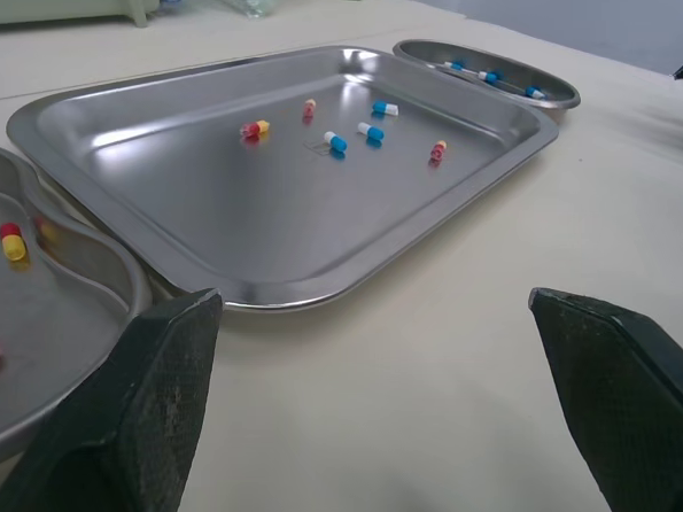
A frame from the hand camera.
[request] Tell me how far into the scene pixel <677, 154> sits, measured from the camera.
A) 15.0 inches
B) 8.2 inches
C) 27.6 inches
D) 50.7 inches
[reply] A)
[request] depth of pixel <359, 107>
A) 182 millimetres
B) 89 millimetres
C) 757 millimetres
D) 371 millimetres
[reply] D)
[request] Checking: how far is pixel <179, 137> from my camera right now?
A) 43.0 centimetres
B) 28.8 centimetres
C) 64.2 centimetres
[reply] B)
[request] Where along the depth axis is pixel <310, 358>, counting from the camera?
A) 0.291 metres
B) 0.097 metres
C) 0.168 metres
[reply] C)
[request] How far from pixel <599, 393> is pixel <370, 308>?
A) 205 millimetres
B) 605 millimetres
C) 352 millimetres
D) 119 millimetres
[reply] D)
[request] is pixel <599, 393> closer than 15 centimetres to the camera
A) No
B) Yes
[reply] B)
